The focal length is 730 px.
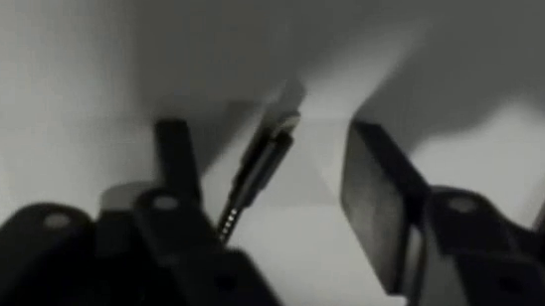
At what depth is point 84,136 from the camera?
0.166m

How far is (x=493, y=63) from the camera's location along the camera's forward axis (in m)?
0.175

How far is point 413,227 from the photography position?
0.142m

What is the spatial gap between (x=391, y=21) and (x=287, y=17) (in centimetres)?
2.3

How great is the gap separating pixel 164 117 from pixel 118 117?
0.011 meters

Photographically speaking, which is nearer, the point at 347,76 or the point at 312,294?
the point at 347,76

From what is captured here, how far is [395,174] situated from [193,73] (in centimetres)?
4.9

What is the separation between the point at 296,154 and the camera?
0.578ft

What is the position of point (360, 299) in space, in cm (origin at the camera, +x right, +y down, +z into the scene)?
(2.1, 3.7, 19.6)

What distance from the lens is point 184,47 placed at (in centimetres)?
16.1

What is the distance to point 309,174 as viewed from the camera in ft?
0.587

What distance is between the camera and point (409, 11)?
0.166 m

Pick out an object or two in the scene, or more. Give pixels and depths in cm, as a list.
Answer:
- small connector (263, 156): 17.1 cm

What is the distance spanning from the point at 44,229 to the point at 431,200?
6.8 centimetres

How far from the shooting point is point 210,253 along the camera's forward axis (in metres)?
0.106

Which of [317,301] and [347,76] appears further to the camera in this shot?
[317,301]

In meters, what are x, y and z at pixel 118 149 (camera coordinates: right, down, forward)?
(-0.036, -0.001, 0.168)

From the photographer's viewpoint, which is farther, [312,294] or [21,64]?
[312,294]
